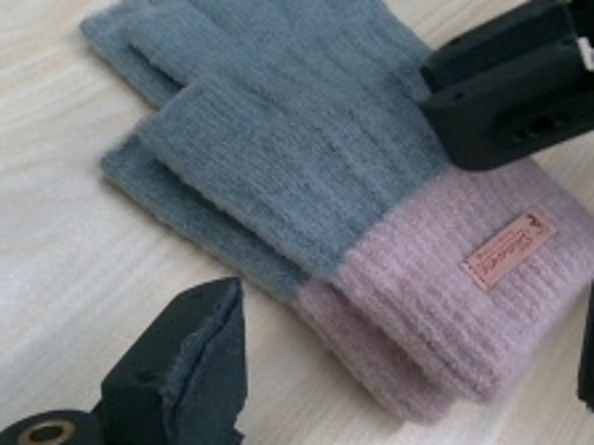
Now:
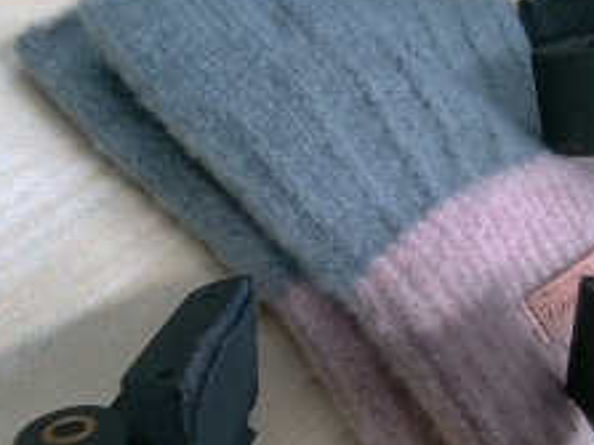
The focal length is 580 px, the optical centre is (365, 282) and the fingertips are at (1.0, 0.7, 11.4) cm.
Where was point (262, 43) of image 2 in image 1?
[254, 125]
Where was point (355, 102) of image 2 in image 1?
[322, 150]
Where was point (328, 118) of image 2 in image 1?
[305, 166]
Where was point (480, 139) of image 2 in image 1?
[421, 153]
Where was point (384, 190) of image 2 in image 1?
[350, 208]
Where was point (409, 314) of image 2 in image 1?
[374, 281]
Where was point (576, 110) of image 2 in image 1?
[461, 145]
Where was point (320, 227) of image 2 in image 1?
[310, 240]
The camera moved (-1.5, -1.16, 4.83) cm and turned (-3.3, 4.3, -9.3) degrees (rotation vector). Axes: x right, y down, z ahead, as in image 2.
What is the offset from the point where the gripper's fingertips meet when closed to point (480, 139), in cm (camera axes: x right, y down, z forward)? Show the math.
Same point in image 1: (421, 153)
Lens distortion: small
Corrected for the turn = (421, 153) rotated by (3.3, -4.3, 9.3) degrees = (401, 126)
Parallax in x = 401 - 480 = -79 px
Pixels from centre = 401 - 365 = 36 px
Depth = (focal length * move right - pixels from centre * move ahead) / parallax = (580 * (-1.5) - 36 * 4.83) / (-79) = (-870 - 173.88) / (-79) = -1043.88 / (-79) = 13.2 cm
Right of the camera = (x - centre x) * depth / focal length = (480 - 365) * 13.2 / 580 = 2.6 cm
Down from the camera = (y - centre y) * depth / focal length = (139 - 282) * 13.2 / 580 = -3.3 cm
From the fingertips = (right, down, depth) - fingertips = (2.6, -3.3, 13.2) - (1.0, 0.7, 11.4) = (1.6, -4.0, 1.8) cm
Is that point where the fingertips would close? no
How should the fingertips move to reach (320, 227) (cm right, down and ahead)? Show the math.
Same point in image 1: (310, 240)
Lens distortion: small
Corrected for the turn = (310, 240) rotated by (3.3, -4.3, 9.3) degrees = (276, 194)
Parallax in x = 276 - 320 = -44 px
Pixels from centre = 276 - 365 = -89 px
Depth = (focal length * move right - pixels from centre * move ahead) / parallax = (580 * (-1.5) - (-89) * 4.83) / (-44) = (-870 - (-429.87)) / (-44) = -440.13 / (-44) = 10.0 cm
Right of the camera = (x - centre x) * depth / focal length = (320 - 365) * 10.0 / 580 = -0.8 cm
Down from the camera = (y - centre y) * depth / focal length = (227 - 282) * 10.0 / 580 = -0.9 cm
From the fingertips = (right, down, depth) - fingertips = (-0.8, -0.9, 10.0) - (1.0, 0.7, 11.4) = (-1.8, -1.6, -1.4) cm
Is that point where the fingertips would close? no
